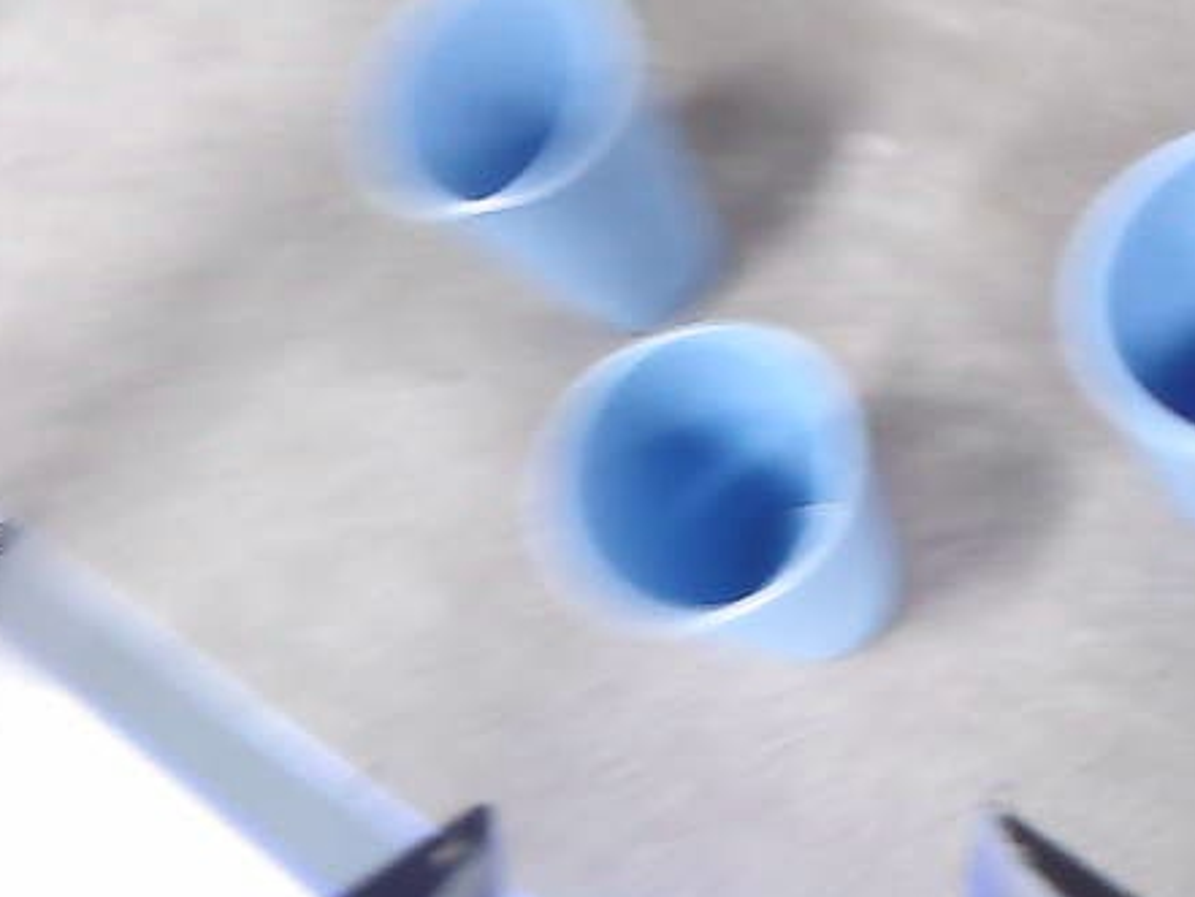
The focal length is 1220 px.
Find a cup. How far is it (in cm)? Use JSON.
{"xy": [708, 489], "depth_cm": 38.7}
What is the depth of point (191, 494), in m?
0.51
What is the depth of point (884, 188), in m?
0.44
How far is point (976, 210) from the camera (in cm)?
42.6
